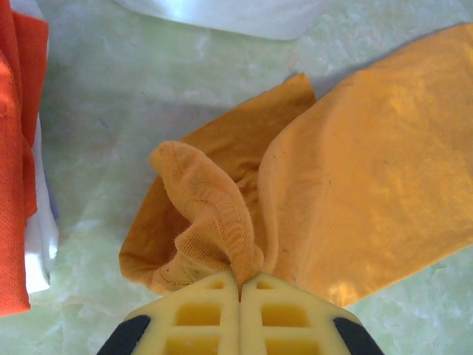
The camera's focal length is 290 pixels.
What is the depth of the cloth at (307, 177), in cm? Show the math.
Actual span ≈ 21.0 cm
Edges: (282, 107), (353, 302)
Apparent span = √((353 - 282)² + (302 - 107)²) = 208 px
Distance = focal length · actual span / apparent span = 290 · 21.0 / 208 = 29.3 cm
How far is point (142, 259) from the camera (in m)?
0.23
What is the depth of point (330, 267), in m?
0.28
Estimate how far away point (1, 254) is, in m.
0.16
